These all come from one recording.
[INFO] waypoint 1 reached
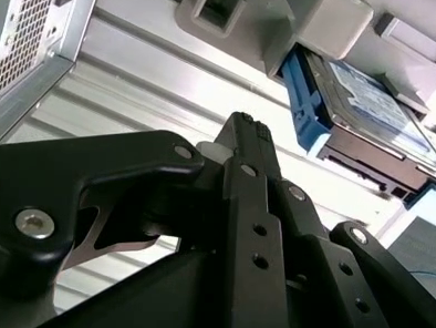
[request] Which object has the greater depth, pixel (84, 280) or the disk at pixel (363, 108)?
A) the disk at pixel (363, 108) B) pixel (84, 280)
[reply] B
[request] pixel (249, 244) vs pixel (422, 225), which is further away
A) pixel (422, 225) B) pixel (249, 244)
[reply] A
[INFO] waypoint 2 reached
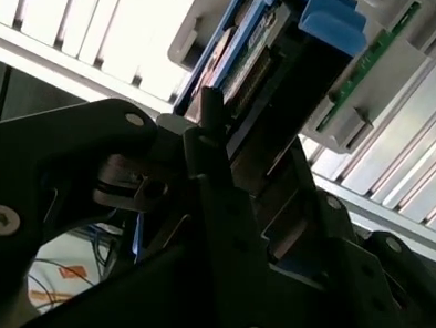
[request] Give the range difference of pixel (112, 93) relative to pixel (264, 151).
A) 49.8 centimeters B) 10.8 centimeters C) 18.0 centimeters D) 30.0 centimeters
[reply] D
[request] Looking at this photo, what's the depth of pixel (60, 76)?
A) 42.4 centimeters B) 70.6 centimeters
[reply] A
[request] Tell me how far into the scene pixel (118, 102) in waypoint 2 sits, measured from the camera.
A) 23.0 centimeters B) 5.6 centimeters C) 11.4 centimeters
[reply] C
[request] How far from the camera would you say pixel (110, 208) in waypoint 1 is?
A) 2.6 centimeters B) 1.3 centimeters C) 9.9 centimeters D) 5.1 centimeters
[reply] C
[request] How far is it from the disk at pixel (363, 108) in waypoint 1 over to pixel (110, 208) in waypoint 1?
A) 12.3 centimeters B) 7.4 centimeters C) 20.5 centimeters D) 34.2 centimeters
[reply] C
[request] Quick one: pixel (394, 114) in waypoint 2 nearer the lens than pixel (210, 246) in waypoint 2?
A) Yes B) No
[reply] B
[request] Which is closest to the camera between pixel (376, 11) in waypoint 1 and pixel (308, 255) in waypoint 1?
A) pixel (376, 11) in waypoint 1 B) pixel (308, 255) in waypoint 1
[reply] B
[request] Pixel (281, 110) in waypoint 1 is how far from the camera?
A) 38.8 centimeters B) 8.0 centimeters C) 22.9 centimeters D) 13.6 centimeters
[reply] A
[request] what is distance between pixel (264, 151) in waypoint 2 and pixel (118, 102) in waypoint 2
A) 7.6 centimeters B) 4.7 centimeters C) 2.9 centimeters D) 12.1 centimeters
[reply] B
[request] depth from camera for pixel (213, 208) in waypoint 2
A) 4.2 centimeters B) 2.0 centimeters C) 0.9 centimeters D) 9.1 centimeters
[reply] D
